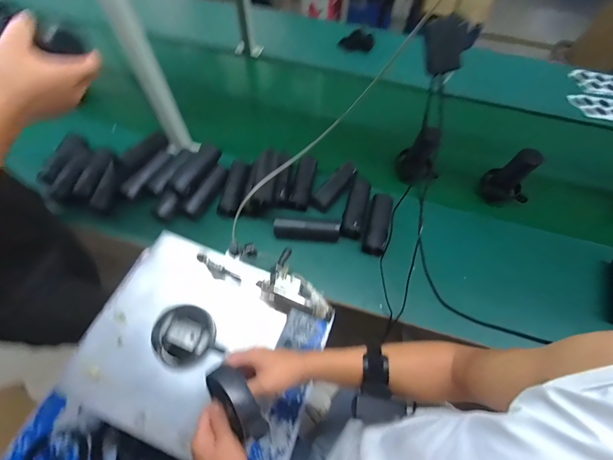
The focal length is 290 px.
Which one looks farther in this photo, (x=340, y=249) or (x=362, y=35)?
(x=362, y=35)

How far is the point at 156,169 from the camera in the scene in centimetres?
80.8

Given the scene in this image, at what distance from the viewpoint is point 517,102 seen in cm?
153.1

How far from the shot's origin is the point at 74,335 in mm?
702

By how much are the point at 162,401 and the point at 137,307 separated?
0.167m

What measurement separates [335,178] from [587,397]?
661 millimetres

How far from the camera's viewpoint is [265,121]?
1487 millimetres

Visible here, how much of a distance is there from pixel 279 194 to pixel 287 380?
0.463 m

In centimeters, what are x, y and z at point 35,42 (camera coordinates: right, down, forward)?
(-35.8, -24.9, 39.0)

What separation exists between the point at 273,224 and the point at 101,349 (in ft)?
1.378

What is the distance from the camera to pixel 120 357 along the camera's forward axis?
19.11 inches

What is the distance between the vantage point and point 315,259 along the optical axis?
743 mm

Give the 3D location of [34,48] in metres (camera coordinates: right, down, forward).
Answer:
(-0.355, -0.237, 0.385)

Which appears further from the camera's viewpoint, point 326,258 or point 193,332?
point 326,258

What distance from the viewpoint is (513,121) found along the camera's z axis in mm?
1071

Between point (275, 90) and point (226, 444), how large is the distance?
4.421ft

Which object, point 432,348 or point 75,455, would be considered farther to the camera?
point 75,455

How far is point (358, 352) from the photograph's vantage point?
42.7 centimetres

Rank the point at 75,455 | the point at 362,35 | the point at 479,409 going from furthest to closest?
the point at 362,35
the point at 75,455
the point at 479,409

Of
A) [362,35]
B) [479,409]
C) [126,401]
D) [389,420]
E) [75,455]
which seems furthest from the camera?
[362,35]

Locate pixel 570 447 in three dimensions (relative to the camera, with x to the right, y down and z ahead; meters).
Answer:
(0.165, 0.136, 0.184)

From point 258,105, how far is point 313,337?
1.191 m

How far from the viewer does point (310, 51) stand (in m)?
1.243
